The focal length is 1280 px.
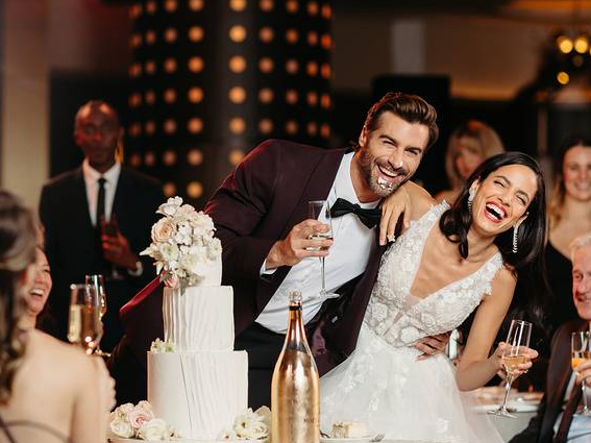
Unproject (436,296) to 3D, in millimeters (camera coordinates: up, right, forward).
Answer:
(-229, 430, 3927)

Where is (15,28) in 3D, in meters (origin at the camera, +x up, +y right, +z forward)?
(1.82, -2.64, 11.98)

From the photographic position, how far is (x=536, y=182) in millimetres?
3870

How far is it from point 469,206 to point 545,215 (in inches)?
9.1

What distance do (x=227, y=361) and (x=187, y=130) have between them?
16.4ft

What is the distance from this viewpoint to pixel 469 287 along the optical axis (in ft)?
13.0

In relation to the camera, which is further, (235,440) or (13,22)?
(13,22)

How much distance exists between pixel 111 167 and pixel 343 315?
2964mm

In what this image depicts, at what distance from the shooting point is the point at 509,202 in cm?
383

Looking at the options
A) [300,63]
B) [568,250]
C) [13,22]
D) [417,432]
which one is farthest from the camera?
[13,22]

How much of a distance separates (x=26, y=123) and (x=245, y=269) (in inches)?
343

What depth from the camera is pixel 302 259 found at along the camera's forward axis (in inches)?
137

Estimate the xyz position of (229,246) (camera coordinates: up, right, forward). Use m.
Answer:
(-0.07, -0.19, 3.77)

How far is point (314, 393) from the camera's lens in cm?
310

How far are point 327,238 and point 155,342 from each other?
516 millimetres

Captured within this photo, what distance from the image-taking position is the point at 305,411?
10.2 ft

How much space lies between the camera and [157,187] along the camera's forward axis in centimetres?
662

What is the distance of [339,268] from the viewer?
12.8ft

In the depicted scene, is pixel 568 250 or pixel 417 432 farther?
pixel 568 250

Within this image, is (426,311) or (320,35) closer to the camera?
(426,311)

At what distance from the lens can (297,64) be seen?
817 centimetres

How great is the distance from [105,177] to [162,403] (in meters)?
3.39

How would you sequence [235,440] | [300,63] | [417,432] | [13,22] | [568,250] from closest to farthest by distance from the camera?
[235,440] → [417,432] → [568,250] → [300,63] → [13,22]
